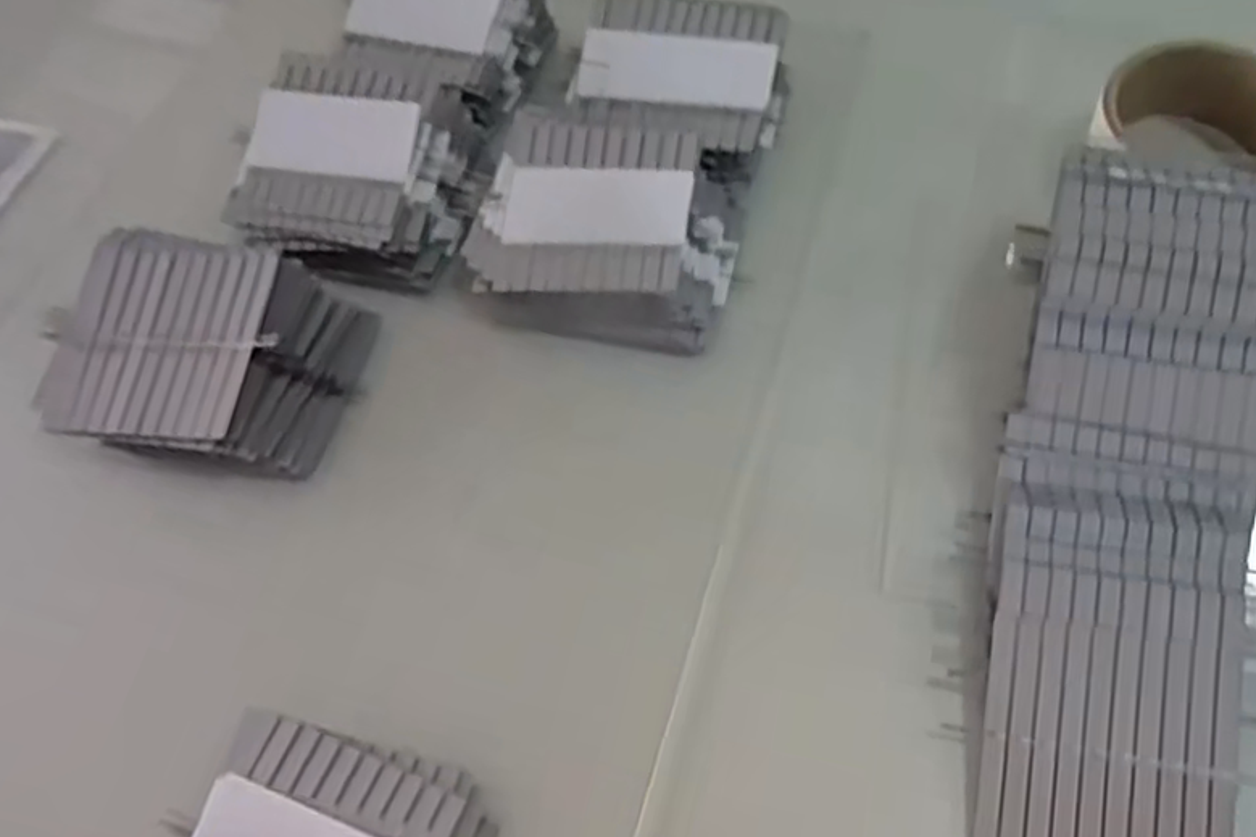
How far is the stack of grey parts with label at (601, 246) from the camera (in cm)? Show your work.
Endpoints: (473, 221), (735, 266)
True size ≈ 11.5 cm
Size in pixels = √((735 − 473)² + (266 − 221)²) = 266 px
Focal length ≈ 960 px
Depth = focal length × true size ÷ size in pixels = 960 × 11.5 ÷ 266 = 41.5 cm
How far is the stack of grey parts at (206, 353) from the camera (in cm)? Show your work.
Endpoints: (59, 320), (360, 382)
True size ≈ 12.5 cm
Size in pixels = √((360 − 59)² + (382 − 320)²) = 307 px
Depth = focal length × true size ÷ size in pixels = 960 × 12.5 ÷ 307 = 39.1 cm
